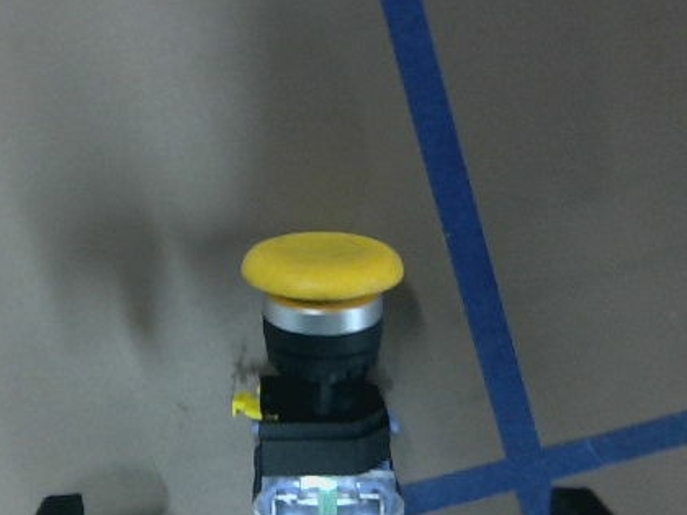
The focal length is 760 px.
Tip to tip, the yellow-capped button at <309, 265> measures about thirty-six millimetres.
Relative to the camera, the yellow-capped button at <309, 265> sits at a depth of one hundred sixty-six millimetres.
